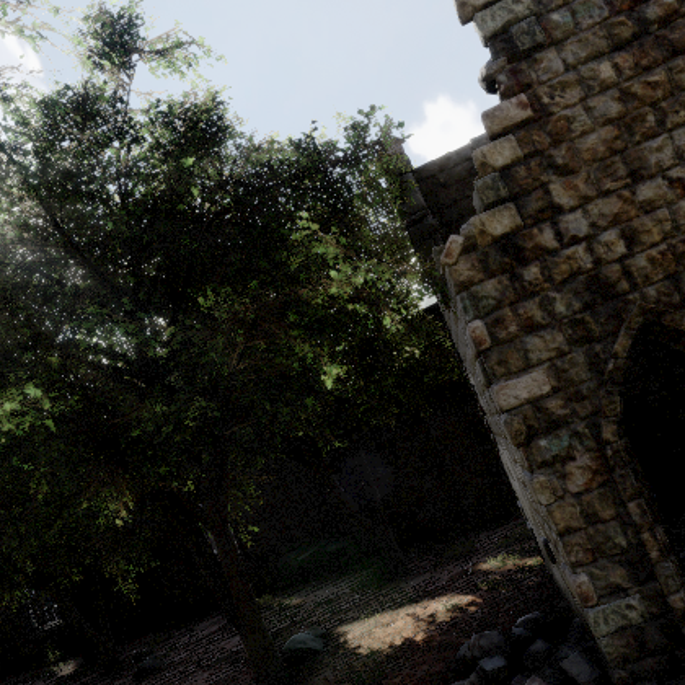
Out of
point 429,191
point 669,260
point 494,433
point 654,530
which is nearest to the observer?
point 654,530

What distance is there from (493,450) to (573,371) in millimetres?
14074

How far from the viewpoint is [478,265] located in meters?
6.76

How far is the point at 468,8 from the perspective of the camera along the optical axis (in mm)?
7269

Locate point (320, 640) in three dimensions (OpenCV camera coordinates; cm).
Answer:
(-47, 679, 1120)

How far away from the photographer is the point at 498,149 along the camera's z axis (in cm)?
688

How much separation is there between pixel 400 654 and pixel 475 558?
5.82 m

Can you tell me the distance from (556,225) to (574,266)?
0.57 m

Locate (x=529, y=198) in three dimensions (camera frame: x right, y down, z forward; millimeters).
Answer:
(2415, -1798, 6743)

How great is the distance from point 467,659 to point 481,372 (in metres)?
4.77

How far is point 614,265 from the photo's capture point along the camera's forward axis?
6.37 m

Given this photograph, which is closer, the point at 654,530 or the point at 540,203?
the point at 654,530

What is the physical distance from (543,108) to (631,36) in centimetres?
135

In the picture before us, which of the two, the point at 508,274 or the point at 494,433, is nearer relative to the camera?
the point at 508,274

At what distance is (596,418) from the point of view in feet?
20.1

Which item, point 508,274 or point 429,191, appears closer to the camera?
point 508,274

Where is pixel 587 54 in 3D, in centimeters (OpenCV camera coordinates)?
(315, -360, 687)

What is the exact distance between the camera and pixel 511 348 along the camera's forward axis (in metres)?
6.49

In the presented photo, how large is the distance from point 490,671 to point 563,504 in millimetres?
2878

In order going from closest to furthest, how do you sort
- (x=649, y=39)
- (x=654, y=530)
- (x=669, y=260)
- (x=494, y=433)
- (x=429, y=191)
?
(x=654, y=530) < (x=669, y=260) < (x=649, y=39) < (x=494, y=433) < (x=429, y=191)

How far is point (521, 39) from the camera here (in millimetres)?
7006

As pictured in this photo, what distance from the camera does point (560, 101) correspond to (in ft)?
22.5

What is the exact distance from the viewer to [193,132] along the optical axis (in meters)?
10.9
